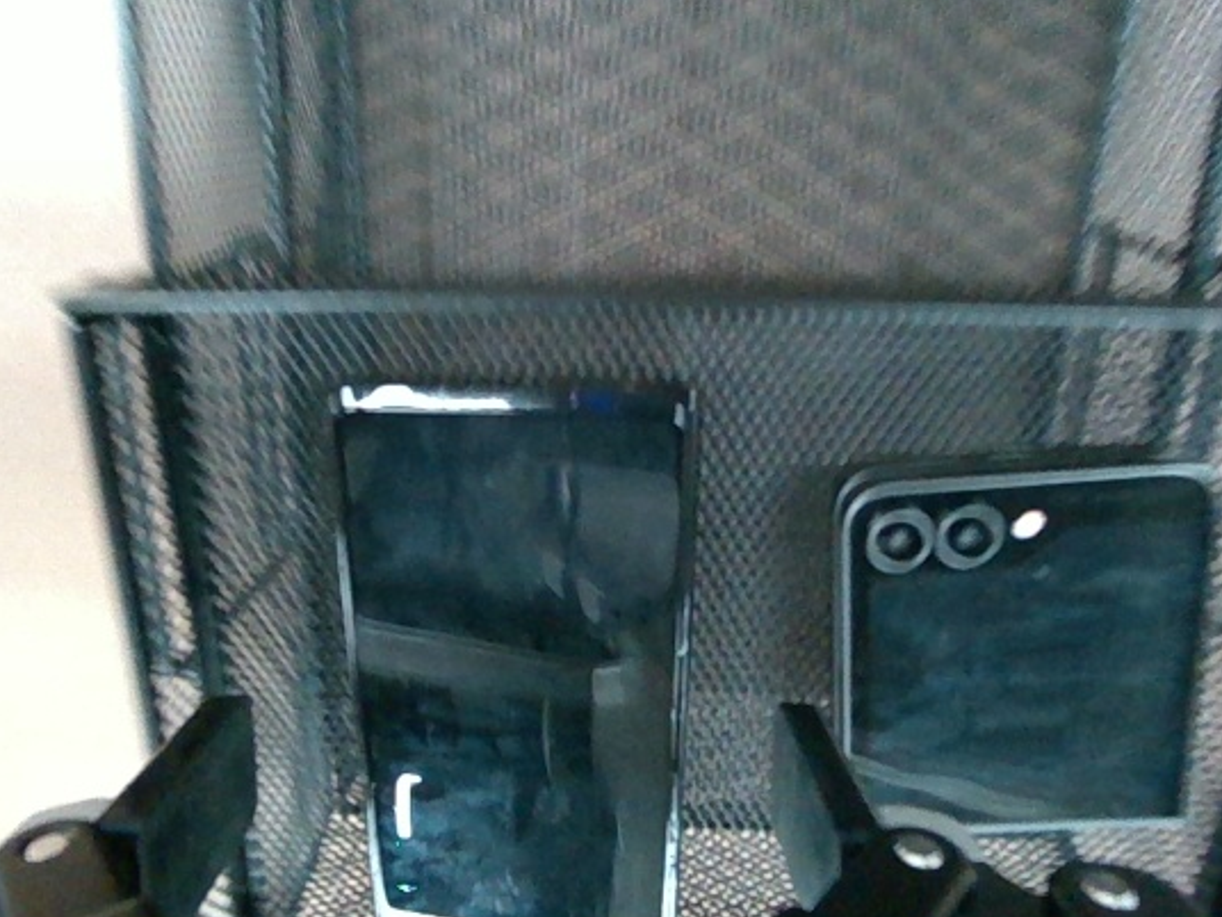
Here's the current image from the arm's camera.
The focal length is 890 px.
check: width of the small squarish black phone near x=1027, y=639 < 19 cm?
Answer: yep
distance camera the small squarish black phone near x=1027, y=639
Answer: 18.5 cm
